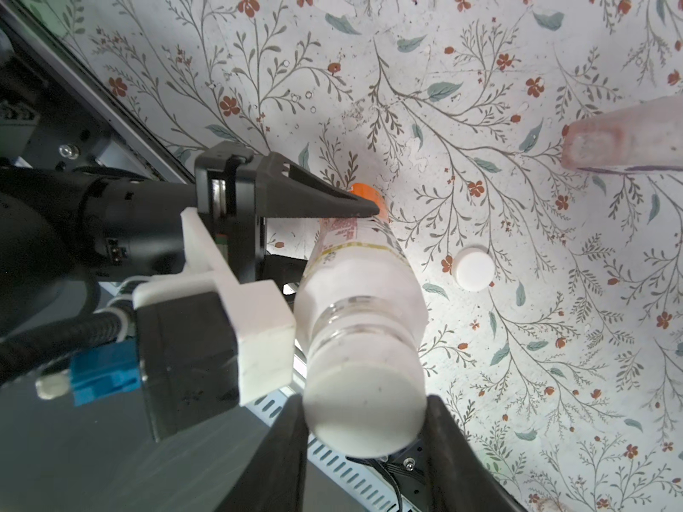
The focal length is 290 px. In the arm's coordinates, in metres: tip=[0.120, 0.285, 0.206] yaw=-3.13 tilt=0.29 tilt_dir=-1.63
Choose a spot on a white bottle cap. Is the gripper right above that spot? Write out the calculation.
White bottle cap: at (363, 408)
Going straight down, the gripper lands at: (366, 414)
Error right in the picture ≈ -0.001 m
Error up in the picture ≈ 0.011 m
Picture right, in the arm's axes = (cos(yaw), sin(yaw)) = (cos(-3.13), sin(-3.13)) = (-1.000, -0.012)
Picture up, in the arm's axes = (-sin(yaw), cos(yaw)) = (0.012, -1.000)
Move = error right × picture right + error up × picture up = -0.001 × (-1.000, -0.012) + 0.011 × (0.012, -1.000) = (0.001, -0.011) m
New position = tip + move = (0.120, 0.285) + (0.001, -0.011) = (0.121, 0.274) m
Distance to move = √(0.001² + (-0.011)²) = 0.011 m
Lined up (within 0.02 m)? 0.011 < 0.02, so yes
